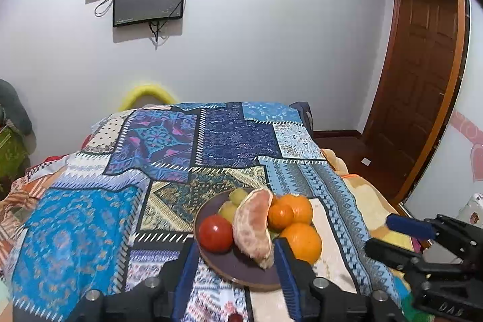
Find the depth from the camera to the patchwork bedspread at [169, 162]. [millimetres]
436 millimeters

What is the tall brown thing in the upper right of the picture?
A wooden door

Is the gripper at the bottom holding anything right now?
No, its fingers are open

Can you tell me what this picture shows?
A robot gripper reaches toward a dark plate of fruit and a tomato on a colorful patchwork cloth, in a room with pale walls and a brown door.

